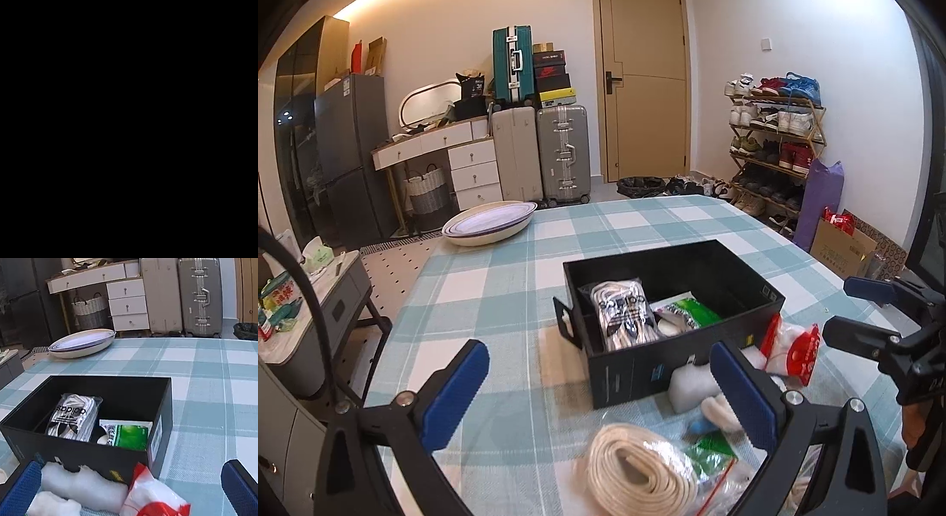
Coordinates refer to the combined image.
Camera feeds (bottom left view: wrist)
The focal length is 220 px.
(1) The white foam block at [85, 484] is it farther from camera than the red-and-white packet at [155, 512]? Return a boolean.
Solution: true
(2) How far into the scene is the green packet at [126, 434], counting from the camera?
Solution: 29.3 centimetres
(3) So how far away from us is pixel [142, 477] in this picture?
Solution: 18.2 centimetres
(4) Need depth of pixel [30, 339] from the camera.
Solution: 264.3 centimetres
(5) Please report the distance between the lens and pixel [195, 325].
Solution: 198.1 centimetres
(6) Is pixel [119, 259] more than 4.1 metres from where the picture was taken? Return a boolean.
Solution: false
